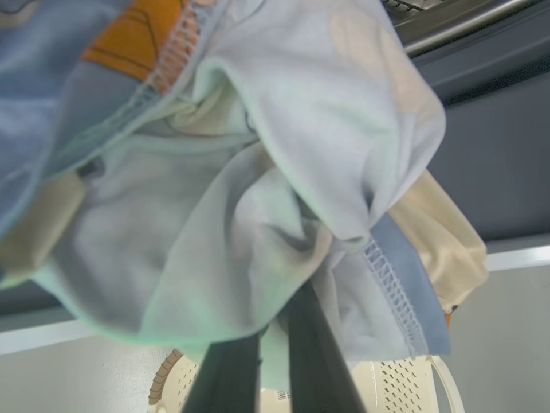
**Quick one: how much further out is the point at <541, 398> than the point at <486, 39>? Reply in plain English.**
The point at <541, 398> is farther from the camera than the point at <486, 39> by 28.2cm.

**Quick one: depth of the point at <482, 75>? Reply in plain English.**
Seen from the camera, the point at <482, 75> lies at a depth of 9.9cm.

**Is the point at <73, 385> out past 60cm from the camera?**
Nope

